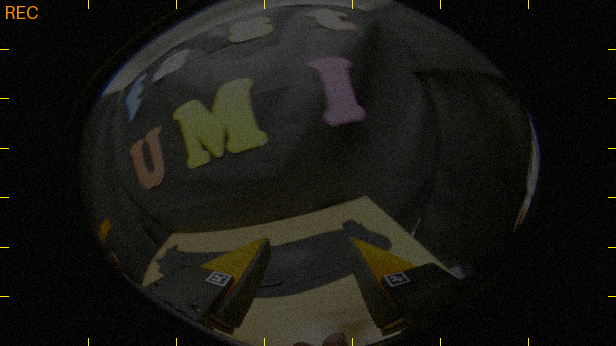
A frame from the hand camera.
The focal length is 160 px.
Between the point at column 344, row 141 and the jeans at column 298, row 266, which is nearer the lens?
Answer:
the jeans at column 298, row 266
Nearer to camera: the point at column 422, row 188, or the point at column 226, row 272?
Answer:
the point at column 226, row 272
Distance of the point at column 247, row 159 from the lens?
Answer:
496 mm
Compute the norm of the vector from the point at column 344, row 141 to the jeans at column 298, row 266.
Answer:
479 mm
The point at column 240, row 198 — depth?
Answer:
542 mm
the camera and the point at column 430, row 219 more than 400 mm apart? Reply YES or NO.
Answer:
YES
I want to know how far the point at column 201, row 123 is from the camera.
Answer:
443 mm
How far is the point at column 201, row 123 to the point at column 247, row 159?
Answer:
257 mm
